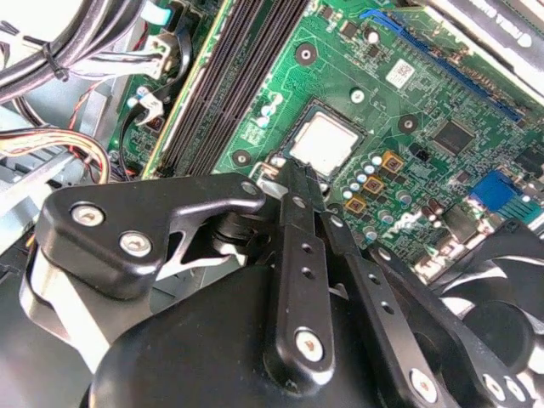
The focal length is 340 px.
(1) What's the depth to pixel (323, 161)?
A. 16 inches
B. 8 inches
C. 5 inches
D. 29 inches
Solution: B.
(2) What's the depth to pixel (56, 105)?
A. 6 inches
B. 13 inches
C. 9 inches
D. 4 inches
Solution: C.
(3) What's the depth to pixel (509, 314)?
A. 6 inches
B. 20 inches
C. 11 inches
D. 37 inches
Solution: A.
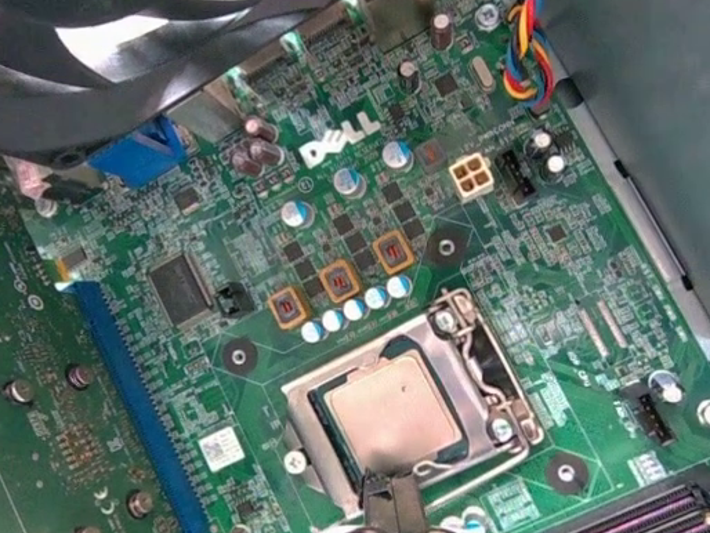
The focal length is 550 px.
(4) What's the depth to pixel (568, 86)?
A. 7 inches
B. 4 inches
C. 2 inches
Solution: A.
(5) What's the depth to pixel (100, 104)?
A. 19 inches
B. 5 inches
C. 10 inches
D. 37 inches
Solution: B.
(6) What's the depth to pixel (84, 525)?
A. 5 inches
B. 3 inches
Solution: A.
